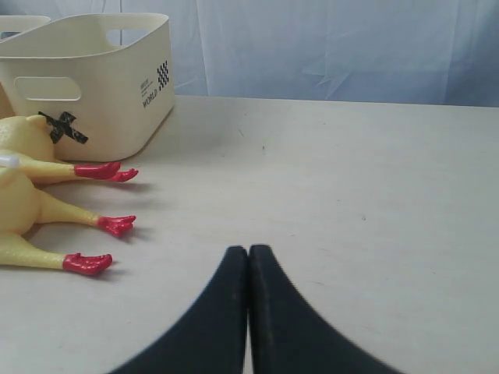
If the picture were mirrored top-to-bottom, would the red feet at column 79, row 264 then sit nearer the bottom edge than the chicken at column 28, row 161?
no

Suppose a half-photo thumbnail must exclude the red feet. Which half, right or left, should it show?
right

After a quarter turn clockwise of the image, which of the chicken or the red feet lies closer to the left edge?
the red feet

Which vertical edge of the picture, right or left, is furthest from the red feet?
right

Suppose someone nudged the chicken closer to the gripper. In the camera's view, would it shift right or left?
right

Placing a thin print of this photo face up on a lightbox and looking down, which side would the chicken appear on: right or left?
left

